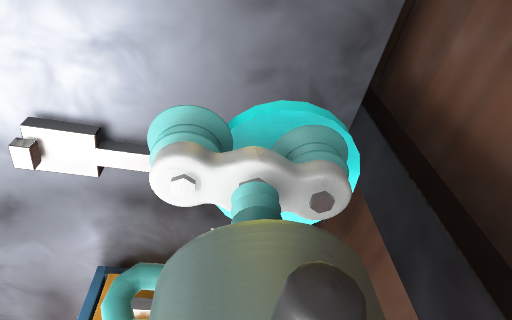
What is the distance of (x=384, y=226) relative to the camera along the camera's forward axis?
10.82 inches

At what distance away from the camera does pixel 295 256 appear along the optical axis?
61 mm

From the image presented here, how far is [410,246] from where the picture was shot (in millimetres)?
239

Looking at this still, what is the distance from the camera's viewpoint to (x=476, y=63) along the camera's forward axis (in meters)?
0.280

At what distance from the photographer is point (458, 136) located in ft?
0.946

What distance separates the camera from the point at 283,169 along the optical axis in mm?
110

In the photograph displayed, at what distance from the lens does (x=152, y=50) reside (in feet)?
0.988

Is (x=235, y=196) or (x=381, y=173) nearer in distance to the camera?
(x=235, y=196)

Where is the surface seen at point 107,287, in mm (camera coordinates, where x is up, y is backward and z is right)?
(-171, -447, -199)

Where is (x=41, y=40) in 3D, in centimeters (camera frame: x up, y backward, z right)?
(10.4, -29.1, -18.7)

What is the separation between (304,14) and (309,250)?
0.884 ft

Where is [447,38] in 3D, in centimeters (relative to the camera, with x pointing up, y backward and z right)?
(11.6, -31.9, 18.3)

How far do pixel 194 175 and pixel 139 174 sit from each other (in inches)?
11.79

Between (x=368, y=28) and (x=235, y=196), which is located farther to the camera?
(x=368, y=28)

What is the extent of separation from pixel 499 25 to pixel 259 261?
304 millimetres

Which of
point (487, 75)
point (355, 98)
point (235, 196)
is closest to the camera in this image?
point (235, 196)

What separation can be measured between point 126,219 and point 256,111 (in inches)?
14.00

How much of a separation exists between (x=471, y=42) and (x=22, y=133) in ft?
1.383

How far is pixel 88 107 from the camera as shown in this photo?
1.087ft

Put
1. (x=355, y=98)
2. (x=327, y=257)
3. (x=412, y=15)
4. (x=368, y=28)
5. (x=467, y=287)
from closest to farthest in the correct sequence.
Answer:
(x=327, y=257)
(x=467, y=287)
(x=368, y=28)
(x=355, y=98)
(x=412, y=15)

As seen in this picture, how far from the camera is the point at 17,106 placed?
0.327 m

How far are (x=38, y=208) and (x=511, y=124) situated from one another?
0.487 m

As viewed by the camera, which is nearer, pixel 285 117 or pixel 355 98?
pixel 285 117
